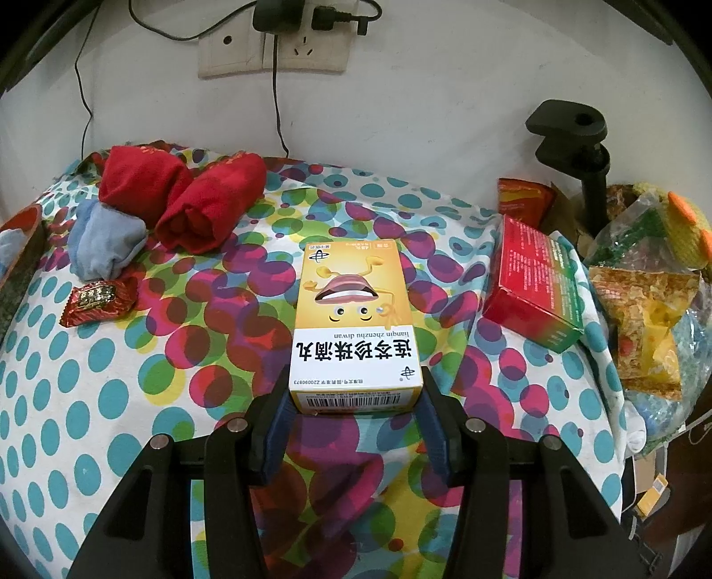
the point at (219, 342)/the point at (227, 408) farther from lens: point at (219, 342)
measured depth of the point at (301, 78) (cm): 20.1
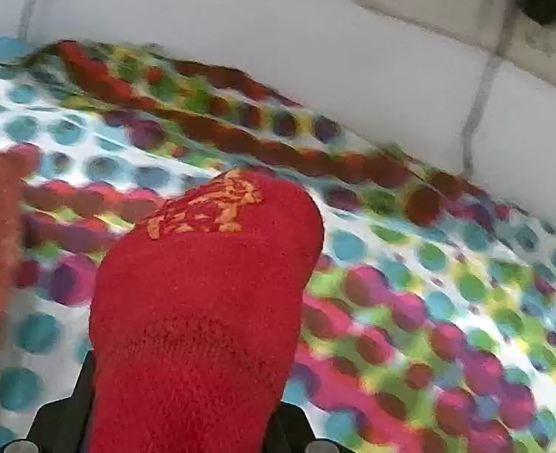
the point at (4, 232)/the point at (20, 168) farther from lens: point at (20, 168)
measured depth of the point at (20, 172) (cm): 27.6
